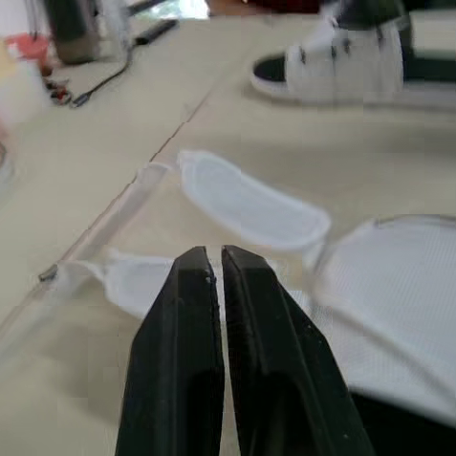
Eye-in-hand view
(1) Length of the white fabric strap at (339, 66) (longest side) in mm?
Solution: 105
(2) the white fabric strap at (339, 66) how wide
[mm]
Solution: 66
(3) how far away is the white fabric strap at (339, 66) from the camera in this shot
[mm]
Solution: 360
